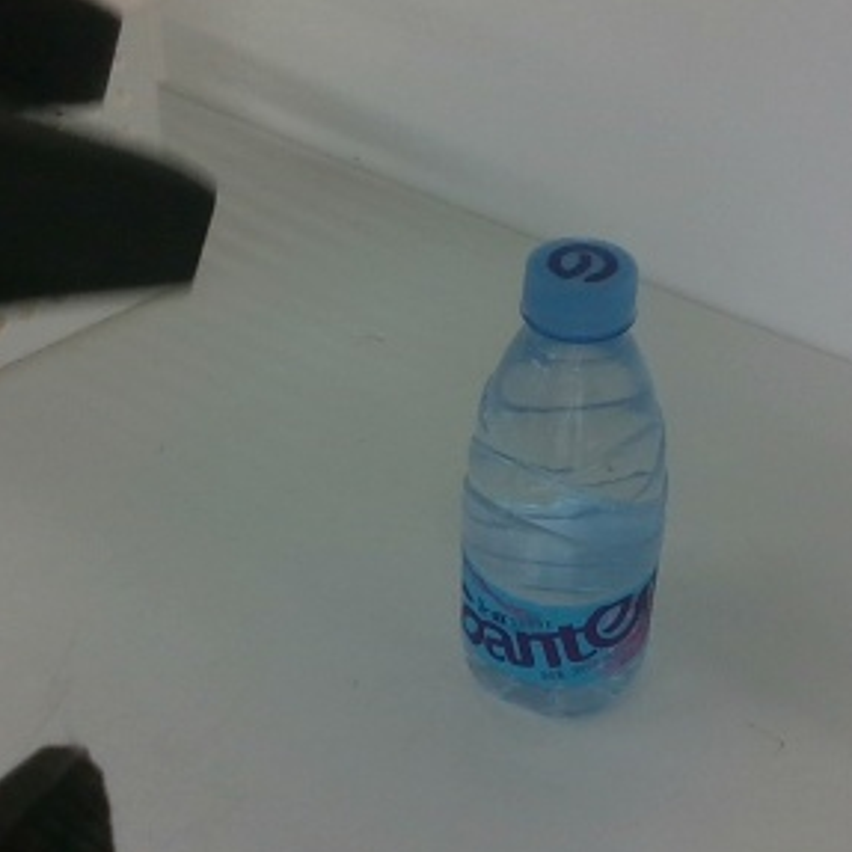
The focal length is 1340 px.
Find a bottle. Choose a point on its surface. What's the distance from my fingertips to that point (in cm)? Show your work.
Where the fingertips would meet: pixel (521, 837), depth ≈ 11.9 cm
Bottle: pixel (568, 479), depth ≈ 36.9 cm
Ahead = object depth - fingertip depth = 36.9 - 11.9 = 25.0 cm
Right of the fingertips ≈ 2.7 cm
Down from the fingertips ≈ -3.1 cm
Distance = sqrt(ahead^2 + right^2 + down^2) = sqrt(25.0^2 + 2.7^2 + (-3.1)^2) = 25.3 cm
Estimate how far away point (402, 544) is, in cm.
53.0
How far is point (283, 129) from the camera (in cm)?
76.8
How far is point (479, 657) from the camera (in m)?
0.42
